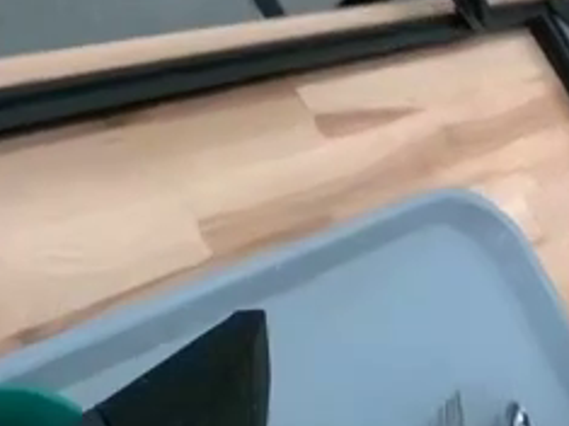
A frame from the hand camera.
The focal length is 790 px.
how far is the surface at column 153, row 32 from the surface at column 226, row 112 in real life
Answer in a sentence. Answer: I get 119.7 cm.
At what distance from the camera does the surface at column 226, row 112 appear? Answer in a sentence. Answer: The camera is 49.8 cm from the surface at column 226, row 112.
Next, the distance between the surface at column 177, row 269 and the surface at column 163, row 238. Tell me briefly. Answer: Roughly 1.9 cm.
Can you tell if the surface at column 177, row 269 is closer to the camera than the surface at column 6, row 378? Answer: no
Say how far the surface at column 6, row 378 is from the surface at column 88, row 136. Tell me briefly. Answer: Roughly 14.6 cm.
If I'm looking through this camera, how far away is the surface at column 153, row 32? Answer in a sentence. Answer: It's roughly 163.3 cm from the lens.
